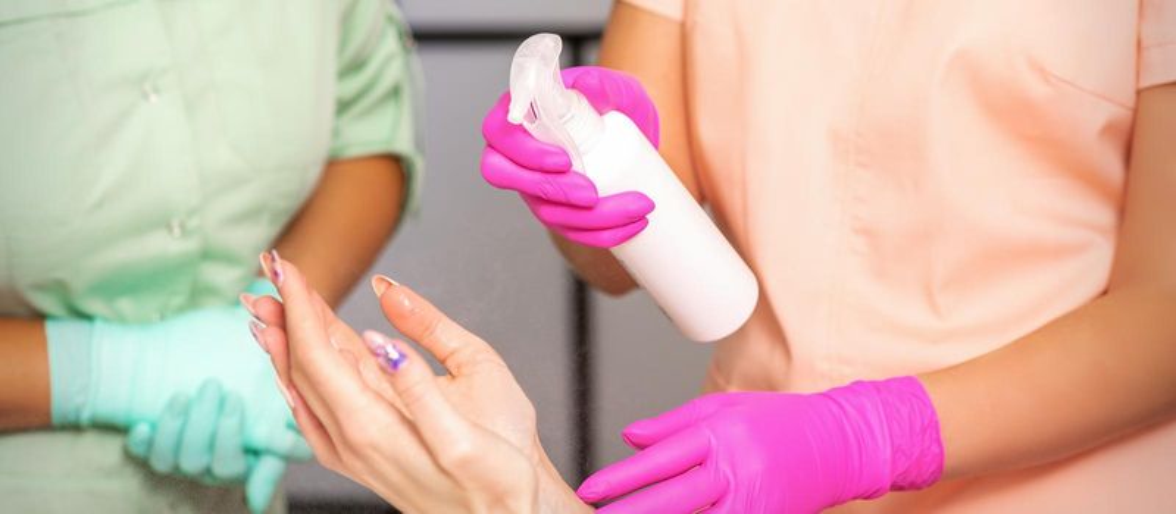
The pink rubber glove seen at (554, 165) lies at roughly 104.5 cm from the camera.
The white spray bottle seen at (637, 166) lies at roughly 104.0 cm from the camera.
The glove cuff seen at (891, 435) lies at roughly 105.0 cm from the camera.
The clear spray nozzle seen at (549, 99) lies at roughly 101.8 cm from the camera.
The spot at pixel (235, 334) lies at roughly 118.5 cm from the camera.
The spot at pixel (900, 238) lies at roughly 112.0 cm from the camera.
